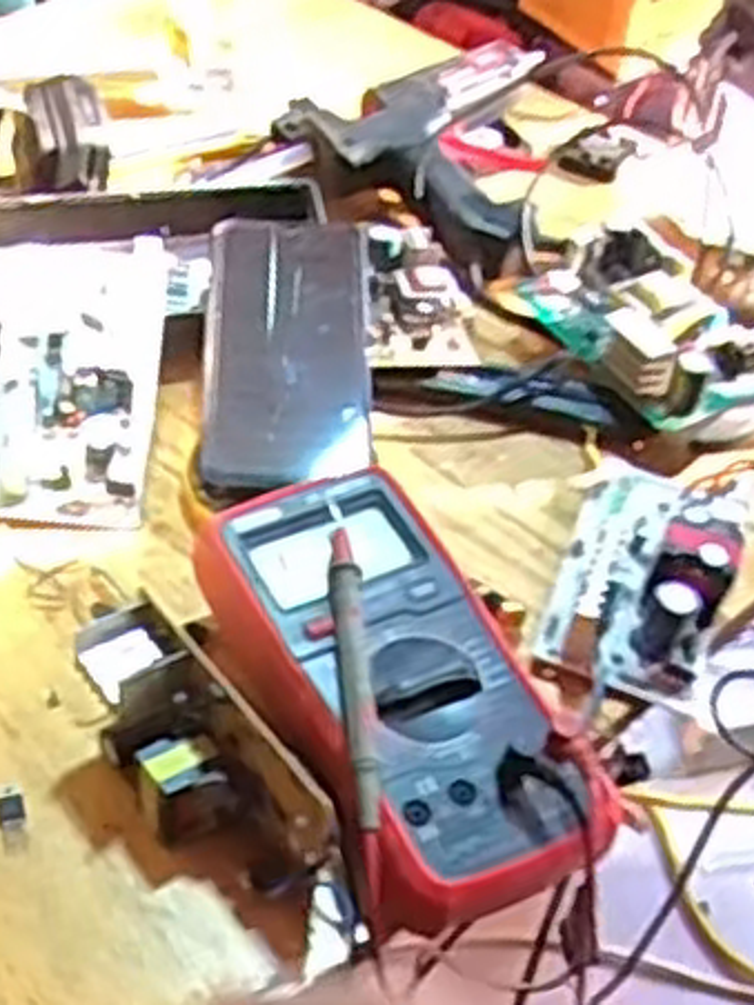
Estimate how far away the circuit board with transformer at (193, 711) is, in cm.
50.8
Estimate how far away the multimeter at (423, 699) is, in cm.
53.1
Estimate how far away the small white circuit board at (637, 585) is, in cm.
59.8
